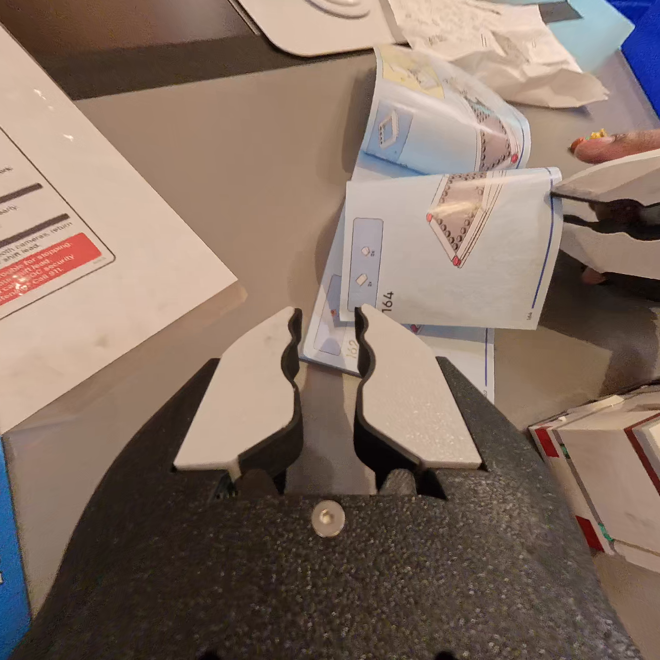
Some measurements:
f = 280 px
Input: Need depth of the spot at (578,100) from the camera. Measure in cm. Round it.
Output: 33 cm.
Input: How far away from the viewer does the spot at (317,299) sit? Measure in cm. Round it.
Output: 18 cm.
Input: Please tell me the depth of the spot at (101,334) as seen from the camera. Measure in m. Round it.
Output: 0.15 m.
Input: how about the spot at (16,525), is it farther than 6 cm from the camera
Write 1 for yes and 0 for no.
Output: 1
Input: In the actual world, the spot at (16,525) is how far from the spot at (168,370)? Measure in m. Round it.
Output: 0.08 m.
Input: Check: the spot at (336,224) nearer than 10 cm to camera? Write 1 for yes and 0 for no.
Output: 0
